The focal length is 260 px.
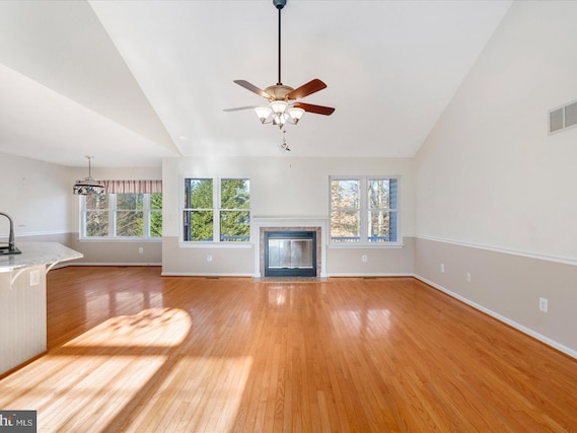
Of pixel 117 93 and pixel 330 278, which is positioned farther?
pixel 330 278

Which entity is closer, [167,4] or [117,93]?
[167,4]

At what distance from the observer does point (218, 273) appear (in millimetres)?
5599

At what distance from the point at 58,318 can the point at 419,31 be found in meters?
5.83

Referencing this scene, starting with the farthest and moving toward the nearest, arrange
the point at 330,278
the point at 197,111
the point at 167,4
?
the point at 330,278 > the point at 197,111 > the point at 167,4

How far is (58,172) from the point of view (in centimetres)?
647

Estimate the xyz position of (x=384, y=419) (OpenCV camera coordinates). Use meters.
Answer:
(0.63, 1.31, 1.70)

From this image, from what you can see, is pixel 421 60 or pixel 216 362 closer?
pixel 216 362

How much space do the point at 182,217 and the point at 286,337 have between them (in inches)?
150

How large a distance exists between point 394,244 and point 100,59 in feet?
18.7

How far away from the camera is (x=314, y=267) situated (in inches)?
217

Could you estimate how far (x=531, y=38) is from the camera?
276 cm

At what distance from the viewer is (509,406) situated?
1.81 meters

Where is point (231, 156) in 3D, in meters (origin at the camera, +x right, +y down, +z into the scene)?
(-1.20, -1.28, 5.62)

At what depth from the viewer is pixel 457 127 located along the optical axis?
405 cm

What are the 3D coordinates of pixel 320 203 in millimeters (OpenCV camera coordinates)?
(695, -281, 5571)

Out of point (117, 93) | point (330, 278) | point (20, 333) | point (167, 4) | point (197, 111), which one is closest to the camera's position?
point (20, 333)

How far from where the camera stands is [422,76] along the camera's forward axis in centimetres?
381

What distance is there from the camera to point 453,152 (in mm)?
4175

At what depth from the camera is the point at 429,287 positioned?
187 inches

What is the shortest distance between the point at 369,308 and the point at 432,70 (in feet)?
11.5

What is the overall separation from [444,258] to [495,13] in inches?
134

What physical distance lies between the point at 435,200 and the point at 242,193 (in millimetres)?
3793
